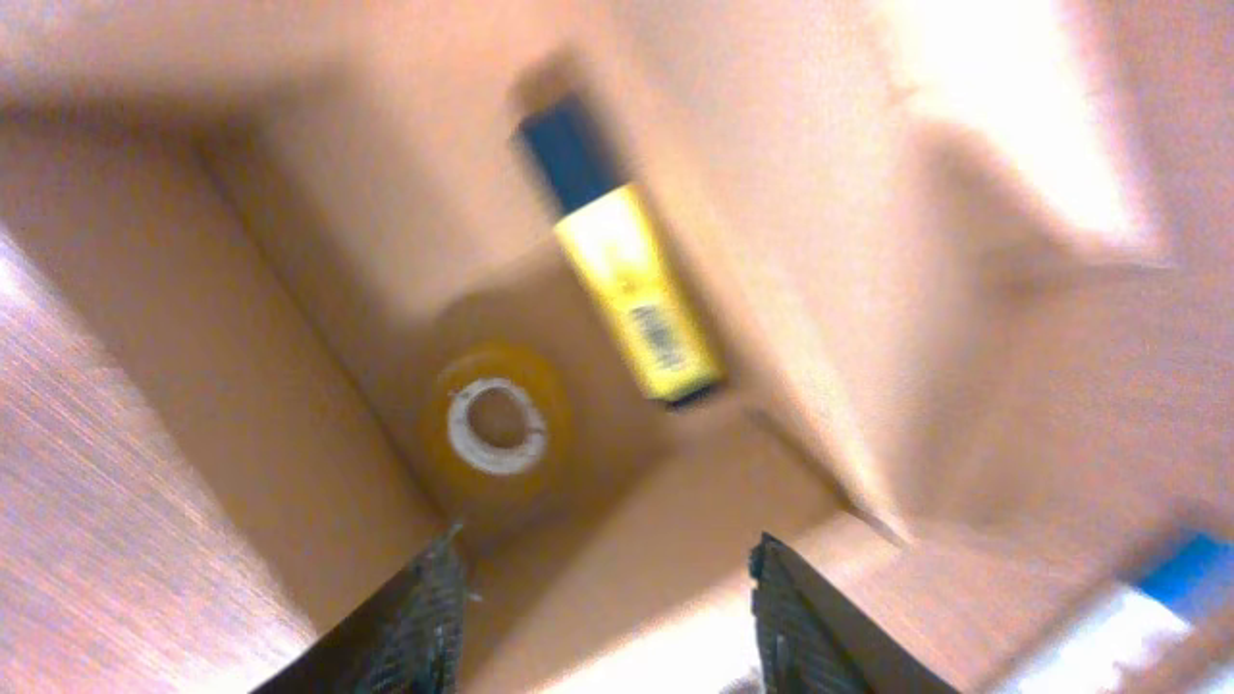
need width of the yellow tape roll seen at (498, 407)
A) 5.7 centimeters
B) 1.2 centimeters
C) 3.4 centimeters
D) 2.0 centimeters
A)
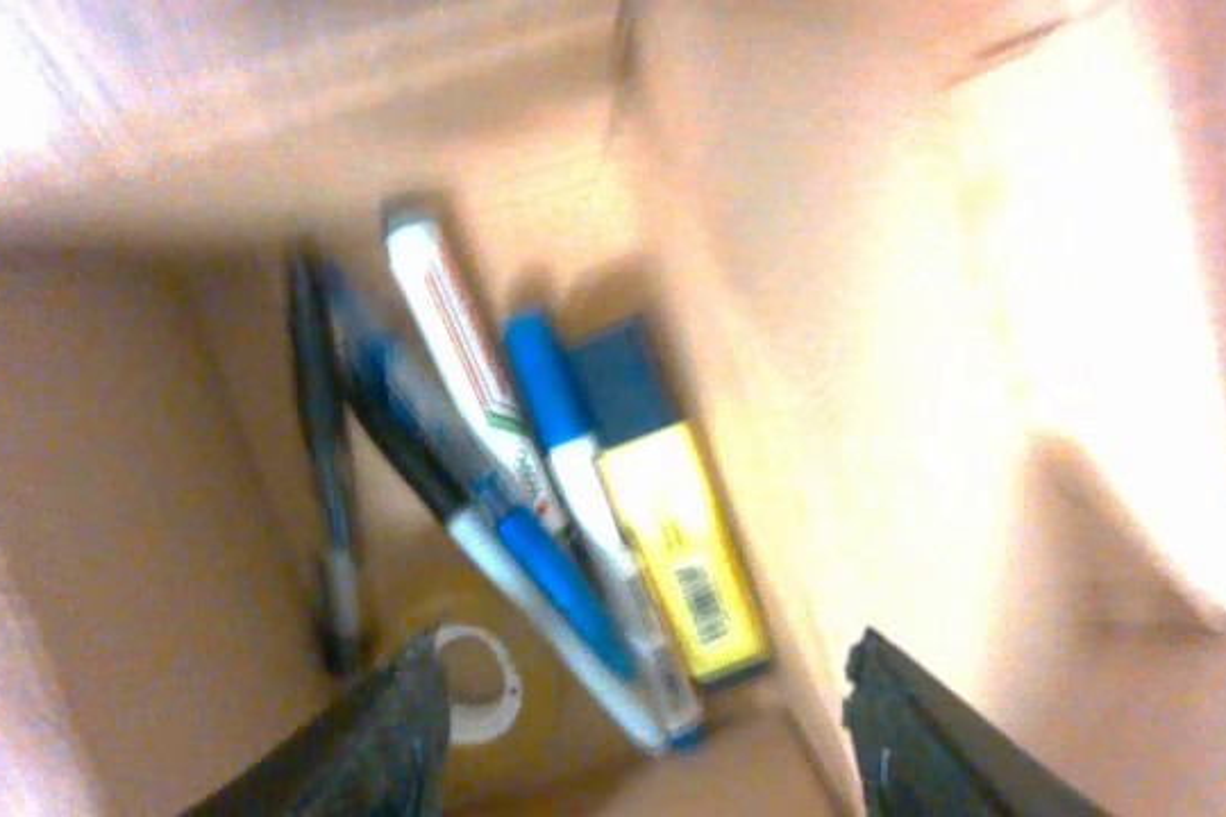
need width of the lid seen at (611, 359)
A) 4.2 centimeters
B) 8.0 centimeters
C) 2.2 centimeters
C)
